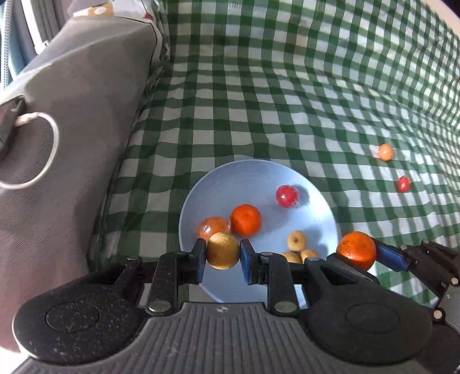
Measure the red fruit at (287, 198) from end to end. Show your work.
Actual span ≈ 2.9 cm
Edges: (287, 185), (287, 207)
Span in the image = 207 − 185 = 22 px
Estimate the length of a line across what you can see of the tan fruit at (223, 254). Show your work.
Actual span ≈ 2.4 cm
Edges: (223, 232), (223, 269)
Span in the image = 269 − 232 = 37 px
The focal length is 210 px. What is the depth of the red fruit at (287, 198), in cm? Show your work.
Distance from the camera = focal length × actual span ÷ span in the image = 210 × 2.9 ÷ 22 = 27.7 cm
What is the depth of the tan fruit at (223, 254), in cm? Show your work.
Distance from the camera = focal length × actual span ÷ span in the image = 210 × 2.4 ÷ 37 = 13.6 cm
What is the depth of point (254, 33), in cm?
41.9
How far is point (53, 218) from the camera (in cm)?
13.7
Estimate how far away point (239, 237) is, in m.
0.252
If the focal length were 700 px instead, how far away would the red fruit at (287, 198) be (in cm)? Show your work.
Distance from the camera = focal length × actual span ÷ span in the image = 700 × 2.9 ÷ 22 = 92.3 cm
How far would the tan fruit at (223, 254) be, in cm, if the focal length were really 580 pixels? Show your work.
Distance from the camera = focal length × actual span ÷ span in the image = 580 × 2.4 ÷ 37 = 37.6 cm
